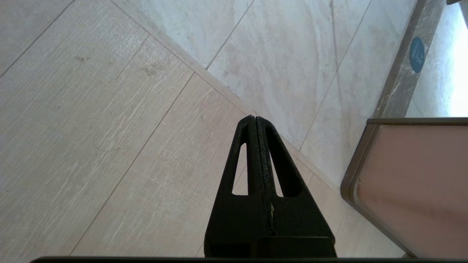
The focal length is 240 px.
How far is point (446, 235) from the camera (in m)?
0.424
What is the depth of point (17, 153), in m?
0.260
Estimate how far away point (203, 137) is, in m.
0.370
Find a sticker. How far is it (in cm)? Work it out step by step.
Position in the image: (416, 48)
Edges: (416, 36), (416, 72)
Apparent size = 72 - 36 = 36 px
True size: about 9.7 cm
Depth = focal length * true size / apparent size = 240 * 9.7 / 36 = 64.7 cm
